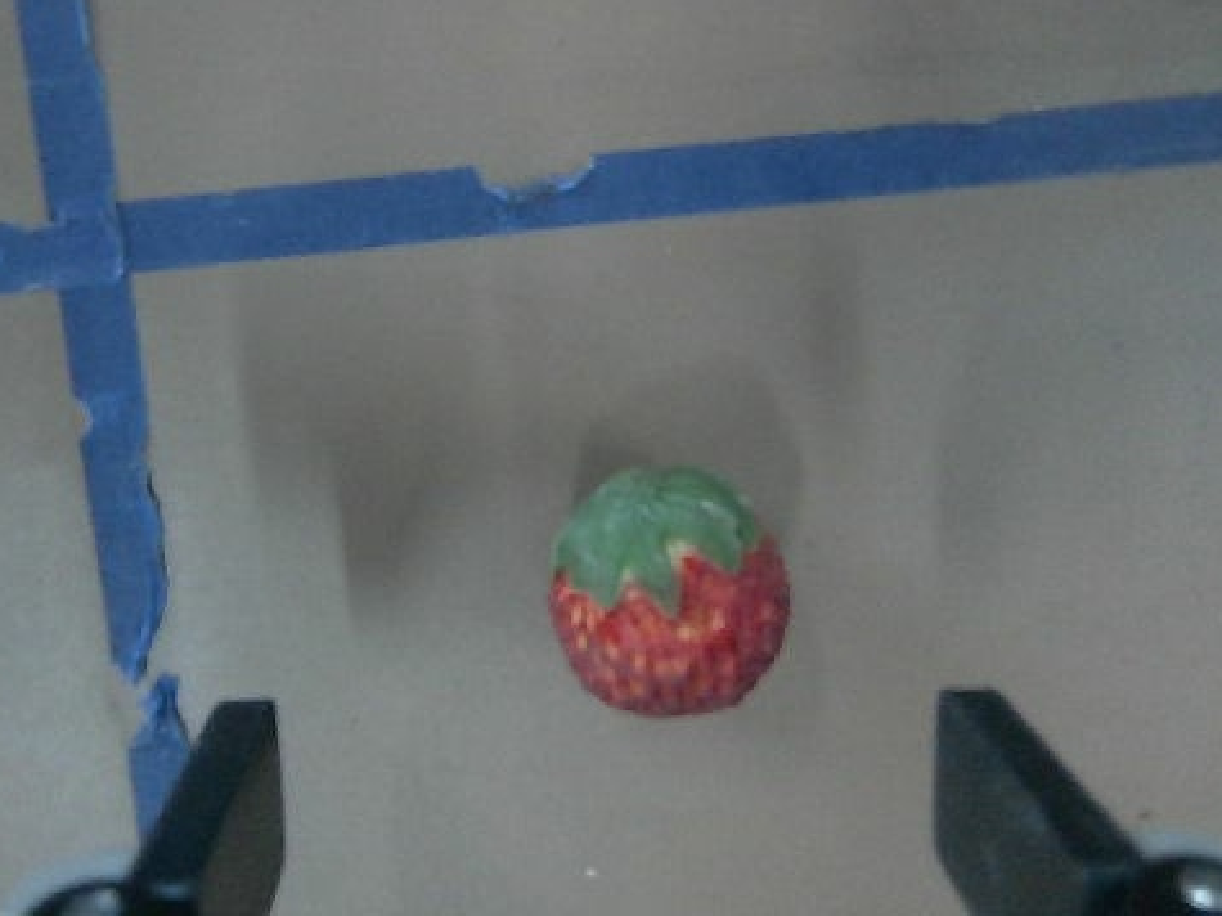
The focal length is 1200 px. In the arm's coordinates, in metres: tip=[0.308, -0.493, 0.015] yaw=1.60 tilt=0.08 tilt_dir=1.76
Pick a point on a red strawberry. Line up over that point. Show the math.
Red strawberry: at (670, 600)
Going straight down, the gripper lands at: (583, 673)
Gap right in the image ~ 0.008 m
Gap up in the image ~ 0.021 m
Image right, in the arm's axes = (cos(yaw), sin(yaw)) = (cos(1.60), sin(1.60)) = (-0.029, 1.000)
Image up, in the arm's axes = (-sin(yaw), cos(yaw)) = (-1.000, -0.029)
Move = gap right * image right + gap up * image up = 0.008 * (-0.029, 1.000) + 0.021 * (-1.000, -0.029) = (-0.021, 0.007) m
Target = tip + move = (0.308, -0.493) + (-0.021, 0.007) = (0.287, -0.486) m
Length of the move = sqrt((-0.021)**2 + 0.007**2) = 0.022 m
Already lined up (within 0.02 m)? 0.022 >= 0.02, so no
